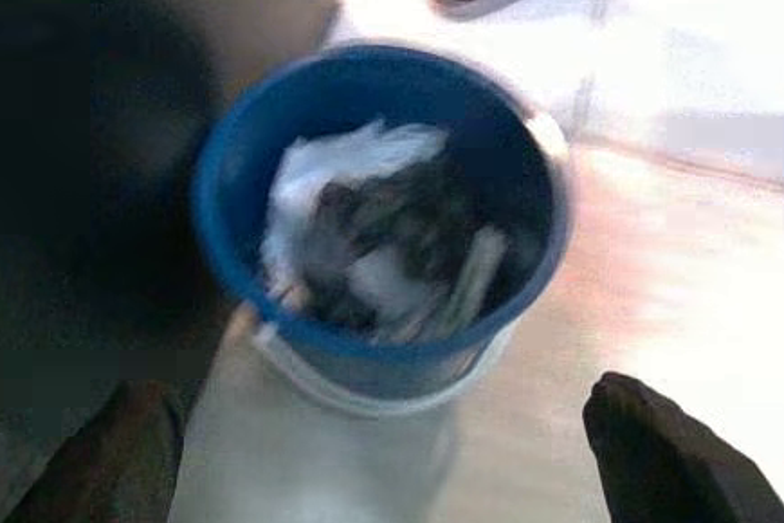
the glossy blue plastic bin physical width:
26.8cm.
